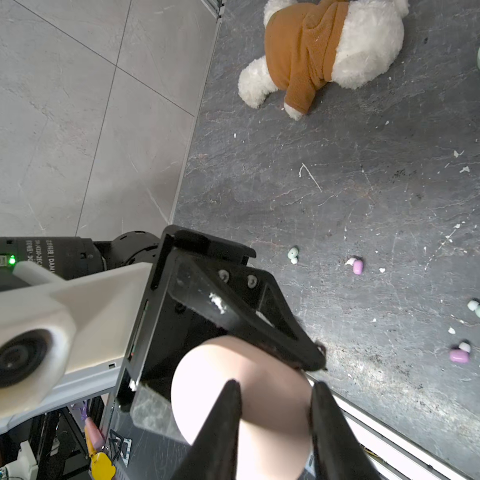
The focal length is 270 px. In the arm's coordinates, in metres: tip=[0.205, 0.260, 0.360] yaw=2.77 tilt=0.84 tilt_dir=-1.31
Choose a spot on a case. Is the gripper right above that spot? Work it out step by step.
Case: at (242, 371)
Where the gripper would land: (273, 394)
Offset right in the image ~ -0.011 m
Offset up in the image ~ 0.006 m
Image right, in the arm's axes = (cos(yaw), sin(yaw)) = (cos(2.77), sin(2.77)) = (-0.932, 0.363)
Image up, in the arm's axes = (-sin(yaw), cos(yaw)) = (-0.363, -0.932)
Move = offset right * image right + offset up * image up = -0.011 * (-0.932, 0.363) + 0.006 * (-0.363, -0.932) = (0.008, -0.010) m
Target = tip + move = (0.205, 0.260) + (0.008, -0.010) = (0.213, 0.250) m
Length of the move = sqrt(0.008**2 + (-0.010)**2) = 0.013 m
Lined up (within 0.02 m)? 0.013 < 0.02, so yes
